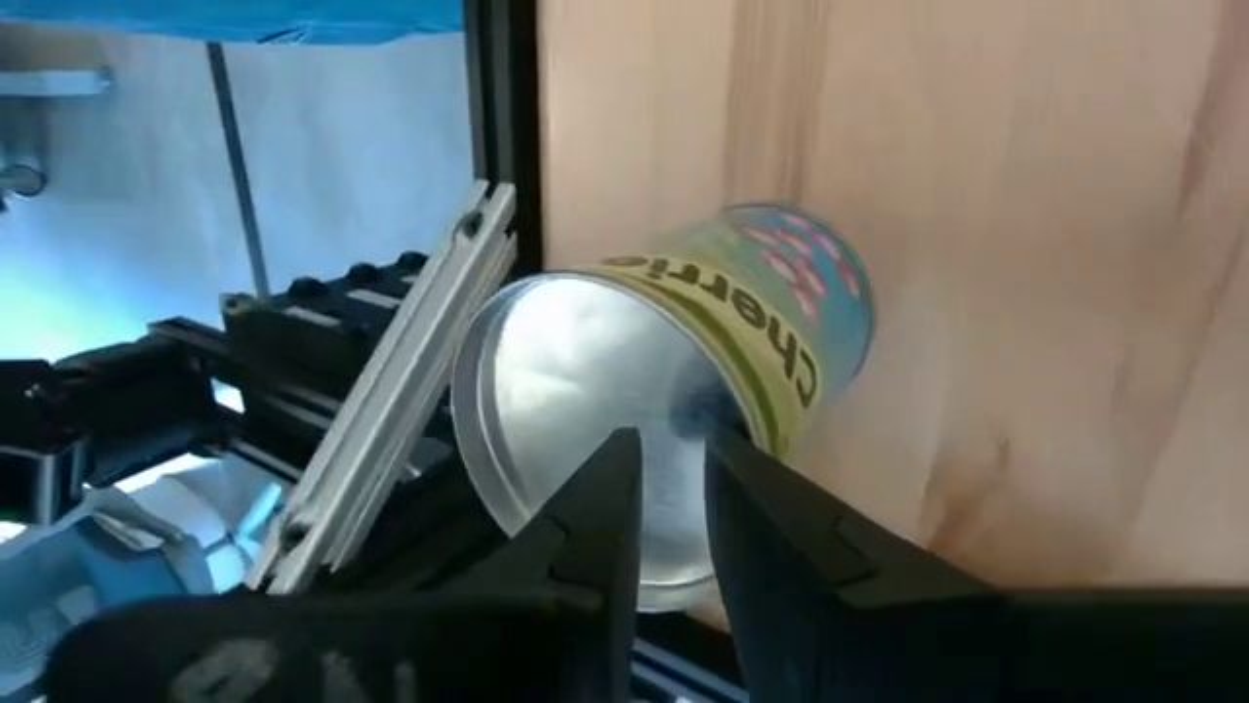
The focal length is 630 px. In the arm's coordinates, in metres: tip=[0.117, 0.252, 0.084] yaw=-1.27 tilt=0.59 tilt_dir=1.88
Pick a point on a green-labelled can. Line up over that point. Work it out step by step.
Green-labelled can: at (752, 321)
Going straight down, the gripper lands at: (688, 449)
Offset right in the picture ≈ 0.006 m
Offset up in the picture ≈ 0.021 m
Picture right, in the arm's axes = (cos(yaw), sin(yaw)) = (cos(-1.27), sin(-1.27)) = (0.296, -0.955)
Picture up, in the arm's axes = (-sin(yaw), cos(yaw)) = (0.955, 0.296)
Move = offset right × picture right + offset up × picture up = 0.006 × (0.296, -0.955) + 0.021 × (0.955, 0.296) = (0.022, 0.000) m
New position = tip + move = (0.117, 0.252) + (0.022, 0.000) = (0.139, 0.252) m
Distance to move = √(0.022² + 0.000²) = 0.022 m
Already lined up (within 0.02 m)? 0.022 ≥ 0.02, so no
